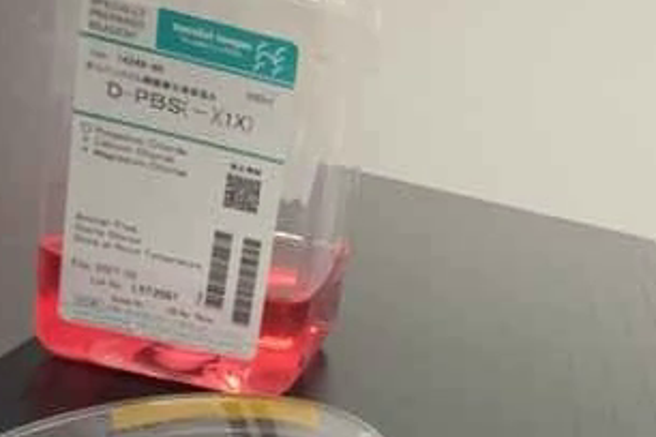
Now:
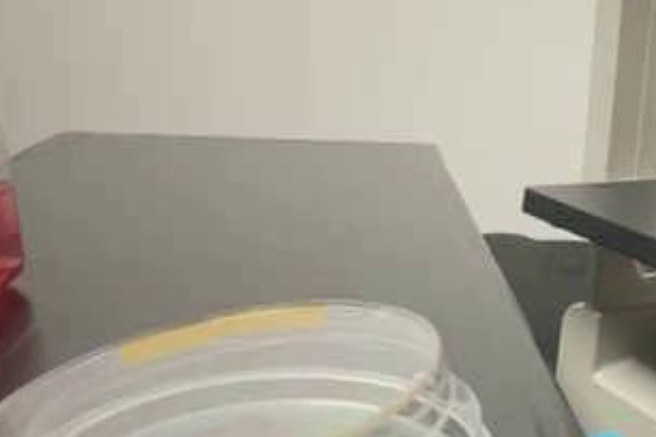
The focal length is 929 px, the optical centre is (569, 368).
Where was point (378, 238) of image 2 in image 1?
[635, 350]
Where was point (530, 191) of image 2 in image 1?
out of view
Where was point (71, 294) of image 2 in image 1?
[371, 359]
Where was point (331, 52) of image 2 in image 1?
[553, 121]
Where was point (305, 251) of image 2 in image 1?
[570, 352]
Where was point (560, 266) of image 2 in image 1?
out of view
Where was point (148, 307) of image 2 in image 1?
[442, 390]
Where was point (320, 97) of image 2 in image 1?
[532, 160]
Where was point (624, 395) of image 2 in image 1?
out of view
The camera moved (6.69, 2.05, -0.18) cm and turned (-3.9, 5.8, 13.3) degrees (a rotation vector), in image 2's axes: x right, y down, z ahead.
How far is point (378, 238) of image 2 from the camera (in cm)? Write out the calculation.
Match in image 1: (635, 350)
Lens distortion: small
With the camera's turn undone = (635, 350) rotated by (3.9, -5.8, -13.3) degrees = (528, 283)
Parallax in x = 528 - 378 = 150 px
Pixels from centre = 528 - 569 = -41 px
Depth = (focal length * move right - pixels from centre * move ahead) / parallax = (929 * 6.69 - (-41) * (-0.18)) / 150 = (6215.01 - 7.38) / 150 = 6207.63 / 150 = 41.4 cm
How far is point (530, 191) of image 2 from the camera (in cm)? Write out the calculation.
Match in image 1: out of view, so can't triangulate
Depth by eye ~ 42.0 cm
